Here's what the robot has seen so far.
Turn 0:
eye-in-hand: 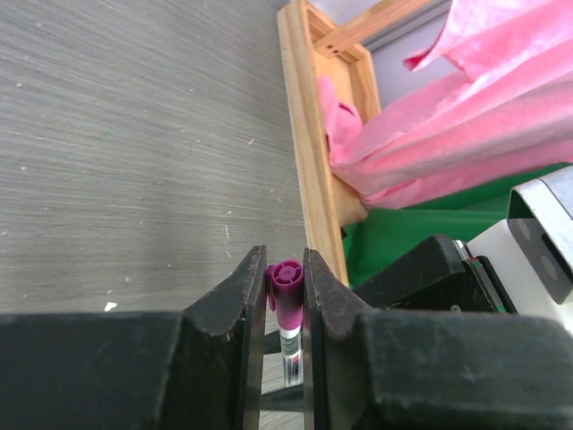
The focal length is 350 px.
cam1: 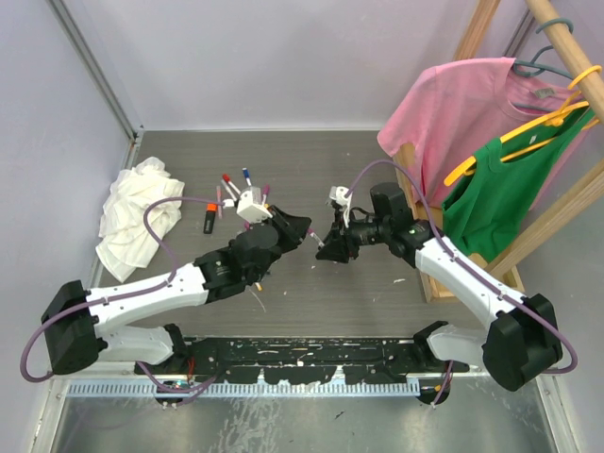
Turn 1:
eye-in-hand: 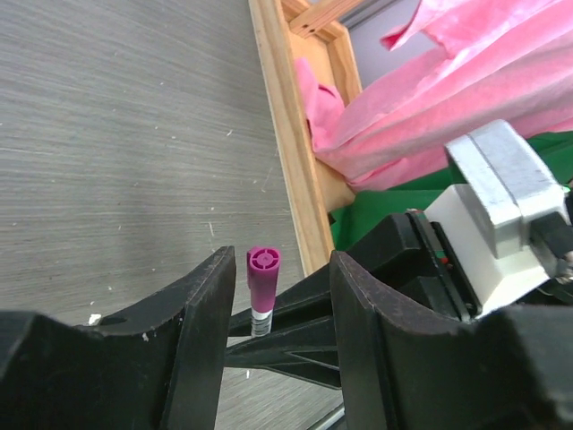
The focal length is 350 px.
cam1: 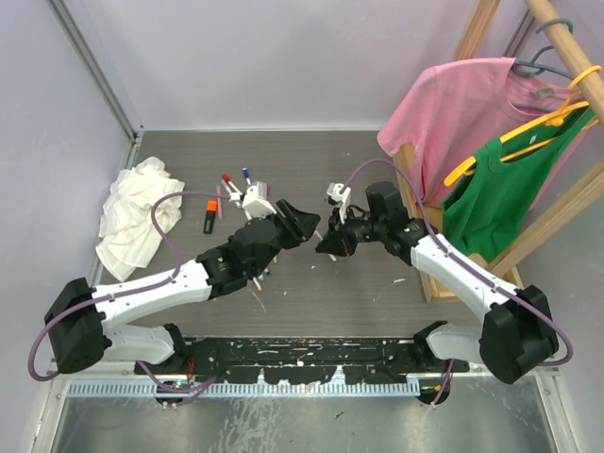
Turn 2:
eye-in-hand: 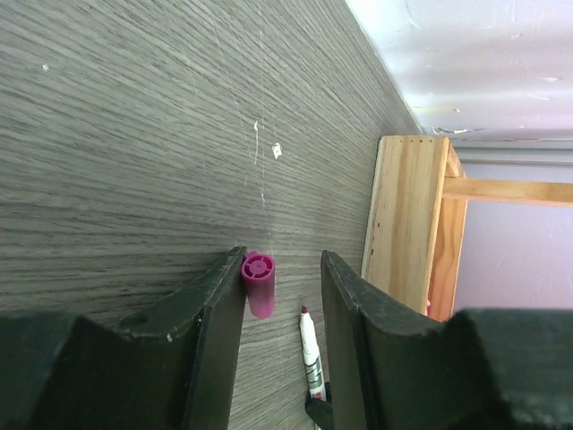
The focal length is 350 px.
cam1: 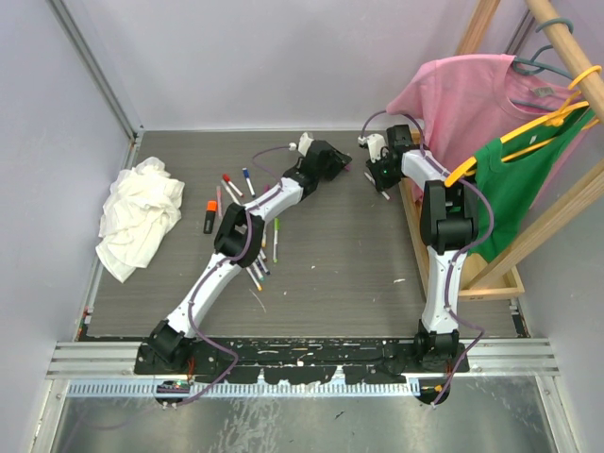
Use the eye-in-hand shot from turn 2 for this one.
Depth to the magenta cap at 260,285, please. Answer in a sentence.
The magenta cap at 260,285 has a depth from the camera of 0.132m.

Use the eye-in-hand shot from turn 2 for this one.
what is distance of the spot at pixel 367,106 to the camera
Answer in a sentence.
The spot at pixel 367,106 has a depth from the camera of 0.256m.

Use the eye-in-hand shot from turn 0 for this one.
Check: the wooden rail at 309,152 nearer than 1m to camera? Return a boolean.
true

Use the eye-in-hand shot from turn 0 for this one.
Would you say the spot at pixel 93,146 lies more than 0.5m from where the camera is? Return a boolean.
false

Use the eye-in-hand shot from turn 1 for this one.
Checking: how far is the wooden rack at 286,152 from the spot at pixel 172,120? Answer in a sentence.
distance from the wooden rack at 286,152 to the spot at pixel 172,120 is roughly 0.182m

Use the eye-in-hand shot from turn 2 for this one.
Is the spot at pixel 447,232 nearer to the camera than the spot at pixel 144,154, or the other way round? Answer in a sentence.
For the spot at pixel 144,154 versus the spot at pixel 447,232, closer to the camera is the spot at pixel 144,154.

